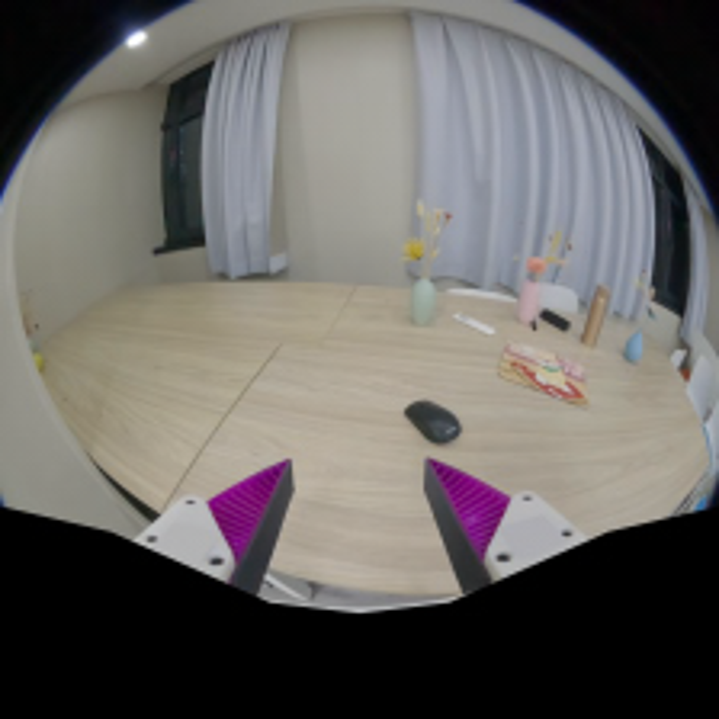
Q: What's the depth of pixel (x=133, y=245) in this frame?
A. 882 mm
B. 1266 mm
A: B.
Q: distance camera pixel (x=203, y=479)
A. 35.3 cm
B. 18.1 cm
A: A.
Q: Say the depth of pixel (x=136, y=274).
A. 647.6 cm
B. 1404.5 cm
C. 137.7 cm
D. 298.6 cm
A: C.
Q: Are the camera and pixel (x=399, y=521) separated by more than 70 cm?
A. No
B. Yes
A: A.
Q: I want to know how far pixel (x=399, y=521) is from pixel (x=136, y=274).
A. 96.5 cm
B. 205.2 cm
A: B.
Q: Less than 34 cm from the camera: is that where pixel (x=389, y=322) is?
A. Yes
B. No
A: B.
